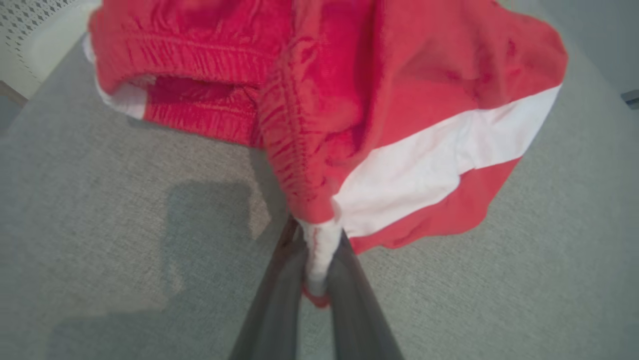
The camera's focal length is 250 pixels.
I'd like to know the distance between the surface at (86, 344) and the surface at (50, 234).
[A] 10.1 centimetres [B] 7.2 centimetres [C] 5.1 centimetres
C
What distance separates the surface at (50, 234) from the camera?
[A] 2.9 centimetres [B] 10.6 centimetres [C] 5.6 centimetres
B
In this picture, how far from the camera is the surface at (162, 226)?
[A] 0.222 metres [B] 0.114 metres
B
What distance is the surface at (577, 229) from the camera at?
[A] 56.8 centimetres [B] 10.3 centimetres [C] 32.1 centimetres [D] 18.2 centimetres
D
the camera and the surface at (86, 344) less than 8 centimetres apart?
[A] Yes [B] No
B
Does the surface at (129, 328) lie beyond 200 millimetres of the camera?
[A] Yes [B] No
B
